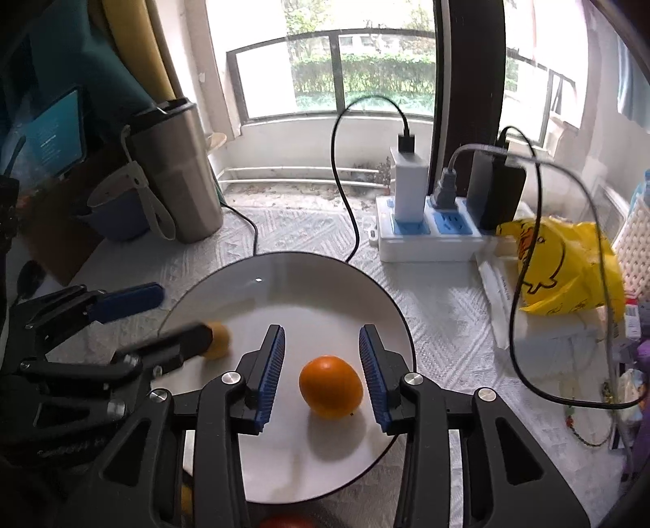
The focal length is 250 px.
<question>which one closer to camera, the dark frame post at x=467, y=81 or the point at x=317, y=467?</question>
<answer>point at x=317, y=467</answer>
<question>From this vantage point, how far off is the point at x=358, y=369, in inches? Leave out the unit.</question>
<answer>5.8</answer>
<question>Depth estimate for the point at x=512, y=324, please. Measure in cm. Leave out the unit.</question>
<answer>11.8</answer>
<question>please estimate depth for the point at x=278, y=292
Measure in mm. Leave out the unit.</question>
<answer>194</answer>
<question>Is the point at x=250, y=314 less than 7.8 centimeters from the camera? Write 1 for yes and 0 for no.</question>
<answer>0</answer>
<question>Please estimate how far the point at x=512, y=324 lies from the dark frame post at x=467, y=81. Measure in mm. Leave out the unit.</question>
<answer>236</answer>
